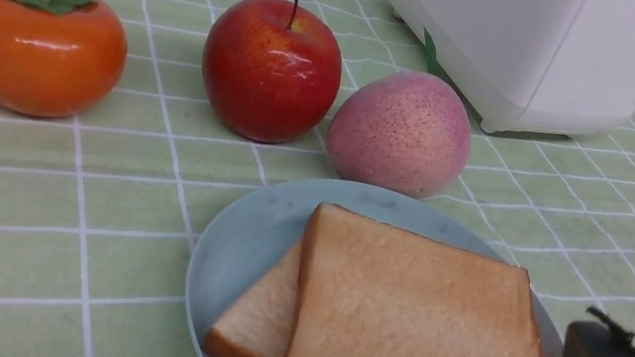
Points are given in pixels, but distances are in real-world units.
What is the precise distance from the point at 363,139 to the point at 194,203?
3.80 inches

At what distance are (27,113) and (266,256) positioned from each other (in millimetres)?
139

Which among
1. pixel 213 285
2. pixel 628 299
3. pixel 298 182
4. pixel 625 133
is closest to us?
pixel 213 285

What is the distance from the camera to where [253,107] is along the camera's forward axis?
0.393 m

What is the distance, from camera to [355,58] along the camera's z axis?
558mm

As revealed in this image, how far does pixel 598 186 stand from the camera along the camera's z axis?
0.531 meters

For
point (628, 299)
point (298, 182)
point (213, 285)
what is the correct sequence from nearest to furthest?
1. point (213, 285)
2. point (298, 182)
3. point (628, 299)

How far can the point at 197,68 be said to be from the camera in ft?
1.529

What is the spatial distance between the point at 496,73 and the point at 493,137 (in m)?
0.057

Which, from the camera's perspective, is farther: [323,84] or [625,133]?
[625,133]

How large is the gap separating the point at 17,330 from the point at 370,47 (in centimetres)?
38.1

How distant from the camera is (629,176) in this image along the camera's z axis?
0.560 m

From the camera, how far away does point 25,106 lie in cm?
35.6

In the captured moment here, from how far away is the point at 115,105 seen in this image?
40.6cm

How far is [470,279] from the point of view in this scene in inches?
13.23

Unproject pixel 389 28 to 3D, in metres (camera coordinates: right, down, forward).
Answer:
(0.063, -0.132, 0.625)

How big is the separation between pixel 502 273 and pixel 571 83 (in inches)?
7.96

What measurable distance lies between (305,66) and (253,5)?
4.7 cm

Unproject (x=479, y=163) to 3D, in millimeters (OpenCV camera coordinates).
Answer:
(114, -11, 497)

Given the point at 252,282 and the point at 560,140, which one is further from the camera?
the point at 560,140

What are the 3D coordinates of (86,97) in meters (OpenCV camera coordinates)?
(-0.114, -0.040, 0.363)

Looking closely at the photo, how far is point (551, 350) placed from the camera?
0.339 metres

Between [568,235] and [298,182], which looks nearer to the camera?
[298,182]
